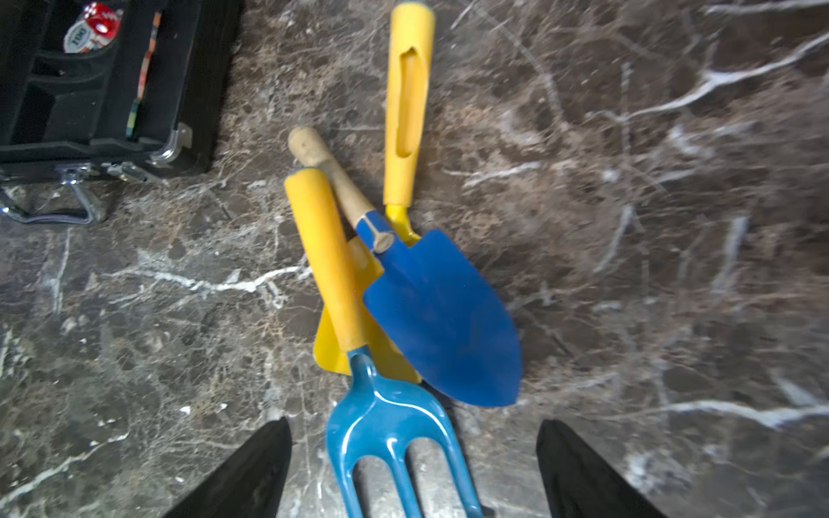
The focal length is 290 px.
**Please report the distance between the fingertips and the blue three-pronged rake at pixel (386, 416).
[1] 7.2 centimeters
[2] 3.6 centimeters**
[1] 7.2 centimeters

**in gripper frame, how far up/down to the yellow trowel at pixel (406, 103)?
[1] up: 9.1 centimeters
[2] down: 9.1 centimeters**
[1] up: 9.1 centimeters

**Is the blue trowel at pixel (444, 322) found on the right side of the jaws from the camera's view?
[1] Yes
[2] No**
[1] Yes

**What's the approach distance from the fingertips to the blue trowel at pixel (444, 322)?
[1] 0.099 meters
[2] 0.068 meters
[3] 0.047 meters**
[2] 0.068 meters

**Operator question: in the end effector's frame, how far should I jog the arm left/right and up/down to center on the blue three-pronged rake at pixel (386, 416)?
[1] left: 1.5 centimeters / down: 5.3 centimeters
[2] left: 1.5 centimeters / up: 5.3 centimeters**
[1] left: 1.5 centimeters / down: 5.3 centimeters

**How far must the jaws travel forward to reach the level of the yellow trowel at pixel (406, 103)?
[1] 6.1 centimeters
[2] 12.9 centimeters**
[2] 12.9 centimeters

